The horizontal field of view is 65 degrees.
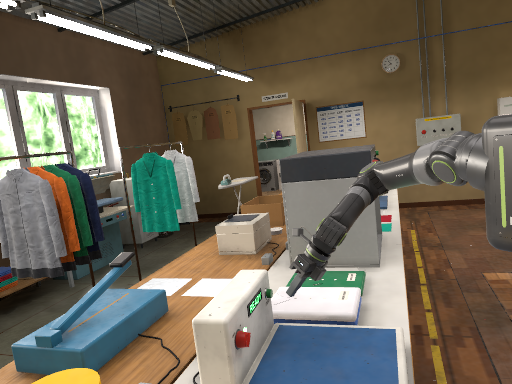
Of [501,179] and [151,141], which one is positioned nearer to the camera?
[501,179]

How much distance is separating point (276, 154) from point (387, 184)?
33.937 ft

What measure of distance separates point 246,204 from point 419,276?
197.8 cm

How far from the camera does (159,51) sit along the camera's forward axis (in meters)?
3.980

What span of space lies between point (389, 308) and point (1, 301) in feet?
15.393

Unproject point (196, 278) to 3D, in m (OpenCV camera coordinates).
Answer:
(-0.279, 0.406, 1.870)

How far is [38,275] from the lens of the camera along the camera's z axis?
2596 mm

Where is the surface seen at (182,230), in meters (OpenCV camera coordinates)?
(-1.338, 0.701, 7.247)

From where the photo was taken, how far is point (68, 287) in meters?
4.736

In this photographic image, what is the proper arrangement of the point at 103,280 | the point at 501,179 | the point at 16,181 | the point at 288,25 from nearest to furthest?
the point at 501,179 → the point at 103,280 → the point at 16,181 → the point at 288,25

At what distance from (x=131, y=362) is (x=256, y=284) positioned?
0.460 m

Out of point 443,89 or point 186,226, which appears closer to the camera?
point 443,89

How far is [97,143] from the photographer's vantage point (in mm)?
11701

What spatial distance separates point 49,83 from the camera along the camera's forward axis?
220.71 inches

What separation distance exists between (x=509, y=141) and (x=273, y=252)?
4.988ft

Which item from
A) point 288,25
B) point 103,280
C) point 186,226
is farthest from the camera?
point 186,226

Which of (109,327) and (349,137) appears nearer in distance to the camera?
(109,327)

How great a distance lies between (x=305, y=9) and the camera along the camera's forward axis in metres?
6.913

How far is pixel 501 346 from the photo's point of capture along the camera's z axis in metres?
2.513

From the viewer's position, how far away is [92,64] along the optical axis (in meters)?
6.232

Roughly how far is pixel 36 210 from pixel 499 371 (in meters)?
2.947

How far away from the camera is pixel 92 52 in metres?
6.251

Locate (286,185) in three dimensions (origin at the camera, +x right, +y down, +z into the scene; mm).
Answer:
(138, -29, 1801)
